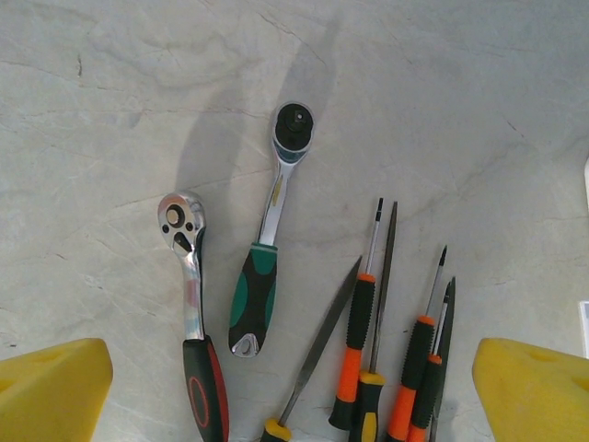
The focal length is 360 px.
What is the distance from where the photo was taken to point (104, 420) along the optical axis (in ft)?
0.671

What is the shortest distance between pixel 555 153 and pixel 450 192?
0.313 feet

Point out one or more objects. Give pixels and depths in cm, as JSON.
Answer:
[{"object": "green-handled ratchet", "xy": [267, 249], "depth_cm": 21.3}, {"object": "red-handled ratchet", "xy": [193, 313], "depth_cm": 20.5}]

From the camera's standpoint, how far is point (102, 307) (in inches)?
8.11

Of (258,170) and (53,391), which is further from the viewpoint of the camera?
(258,170)

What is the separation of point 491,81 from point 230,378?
0.895 ft

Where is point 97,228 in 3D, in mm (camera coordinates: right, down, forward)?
(-111, 4, 207)

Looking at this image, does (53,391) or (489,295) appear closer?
(53,391)

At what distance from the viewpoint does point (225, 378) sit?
0.218 m

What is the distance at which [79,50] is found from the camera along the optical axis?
8.16 inches

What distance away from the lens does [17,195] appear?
199mm

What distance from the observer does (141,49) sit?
21.4 centimetres

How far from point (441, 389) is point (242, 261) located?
6.37 inches

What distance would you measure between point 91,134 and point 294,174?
12.2 centimetres

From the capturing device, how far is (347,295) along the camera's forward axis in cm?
23.2

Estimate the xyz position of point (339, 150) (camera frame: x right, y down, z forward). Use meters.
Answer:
(0.033, -0.047, 0.236)

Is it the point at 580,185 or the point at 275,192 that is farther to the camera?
the point at 580,185

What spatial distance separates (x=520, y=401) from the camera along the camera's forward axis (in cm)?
7.6
